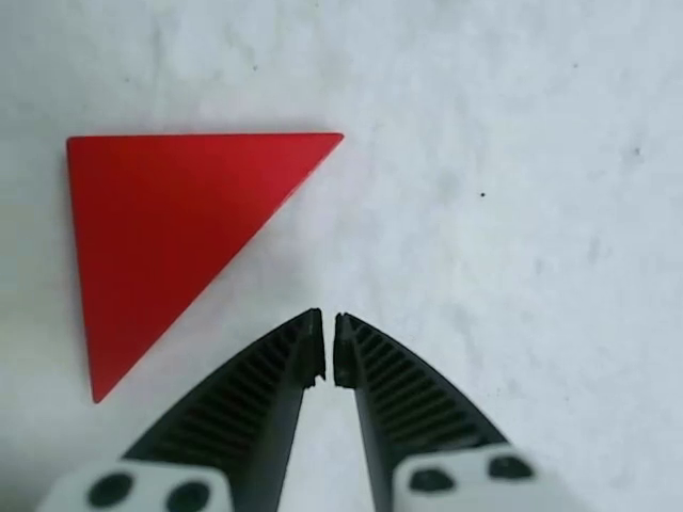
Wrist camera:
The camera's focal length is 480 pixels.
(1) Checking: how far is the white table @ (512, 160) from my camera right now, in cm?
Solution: Approximately 14.5 centimeters.
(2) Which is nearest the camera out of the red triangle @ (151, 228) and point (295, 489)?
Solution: The red triangle @ (151, 228), by the look of it.
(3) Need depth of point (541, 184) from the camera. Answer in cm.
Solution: Roughly 14.7 centimeters from the viewpoint.
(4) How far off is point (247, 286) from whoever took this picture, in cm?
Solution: I'd say 13.8 centimeters.
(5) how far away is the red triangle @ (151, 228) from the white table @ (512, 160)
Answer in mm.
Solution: I'd say 105 millimeters.
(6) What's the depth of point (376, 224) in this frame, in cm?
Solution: About 14.1 centimeters from the camera.
